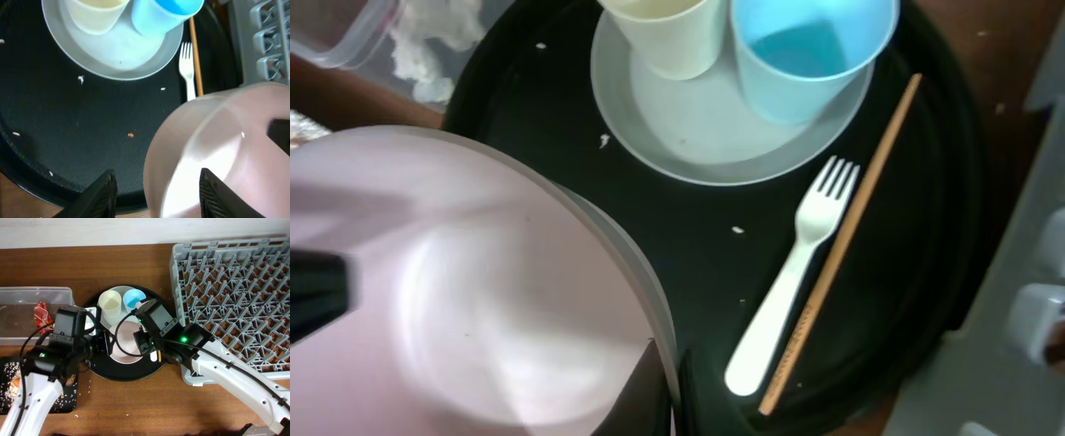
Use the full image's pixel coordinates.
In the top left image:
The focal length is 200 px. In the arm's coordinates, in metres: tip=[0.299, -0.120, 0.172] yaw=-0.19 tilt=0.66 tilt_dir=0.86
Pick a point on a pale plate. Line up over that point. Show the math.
Pale plate: pixel (116, 57)
Going straight down, the gripper lands at: (108, 147)
Gap right in the picture: about 0.005 m
Gap up in the picture: about 0.122 m
Picture right, in the arm's axes = (cos(yaw), sin(yaw)) = (cos(-0.19), sin(-0.19)) = (0.982, -0.189)
Picture up, in the arm's axes = (-sin(yaw), cos(yaw)) = (0.189, 0.982)
Move = gap right * picture right + gap up * picture up = 0.005 * (0.982, -0.189) + 0.122 * (0.189, 0.982) = (0.028, 0.119) m
New position = tip + move = (0.299, -0.120) + (0.028, 0.119) = (0.327, -0.001) m
Distance to move = sqrt(0.028^2 + 0.119^2) = 0.122 m
Already lined up (within 0.02 m)? 0.122 >= 0.02, so no
